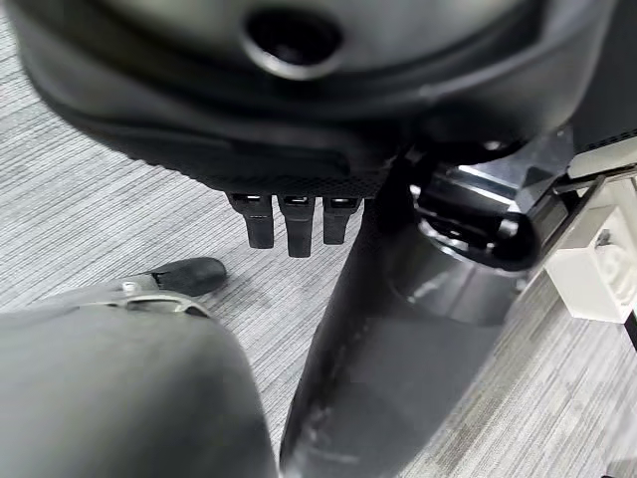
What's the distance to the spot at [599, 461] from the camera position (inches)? approximately 41.3 inches
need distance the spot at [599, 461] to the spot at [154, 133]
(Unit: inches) approximately 62.9 inches
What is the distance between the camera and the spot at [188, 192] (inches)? approximately 23.3 inches
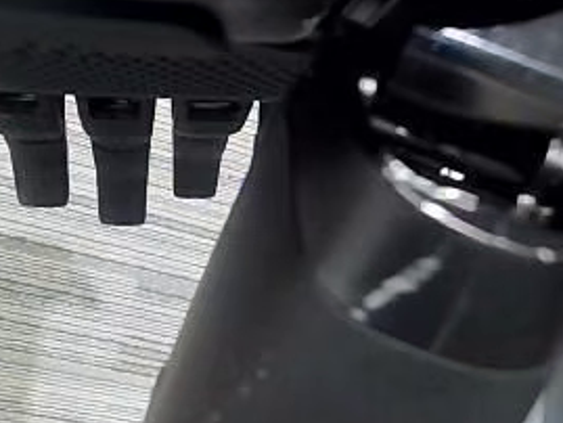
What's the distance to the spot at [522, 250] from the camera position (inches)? approximately 2.7 inches
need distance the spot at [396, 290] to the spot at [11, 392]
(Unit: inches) approximately 22.5 inches
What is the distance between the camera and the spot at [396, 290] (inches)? approximately 2.8 inches
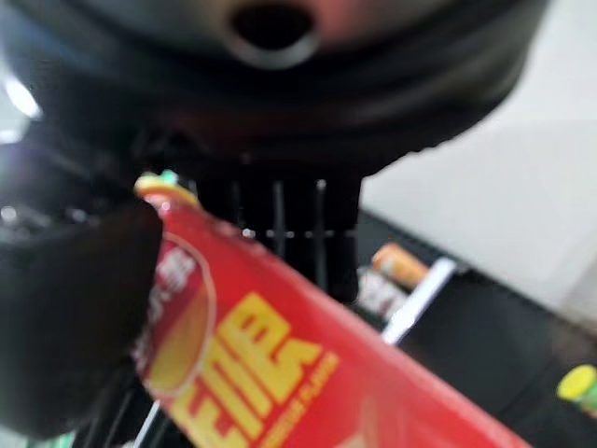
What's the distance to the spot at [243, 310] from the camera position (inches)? approximately 2.8 inches
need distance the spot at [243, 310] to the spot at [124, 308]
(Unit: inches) approximately 1.1 inches
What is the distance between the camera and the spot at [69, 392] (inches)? approximately 2.5 inches
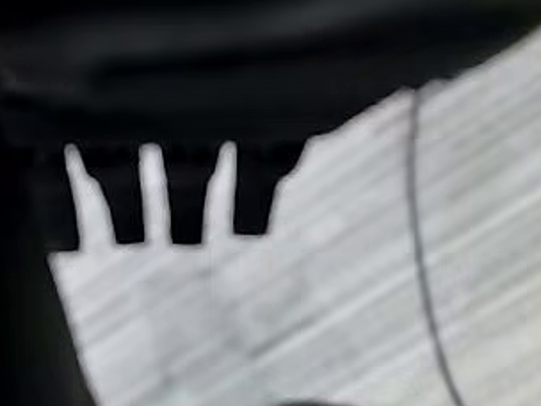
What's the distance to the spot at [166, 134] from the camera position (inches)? approximately 2.8 inches
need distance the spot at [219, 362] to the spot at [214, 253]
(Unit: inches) approximately 5.2 inches
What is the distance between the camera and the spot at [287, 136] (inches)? approximately 3.0 inches
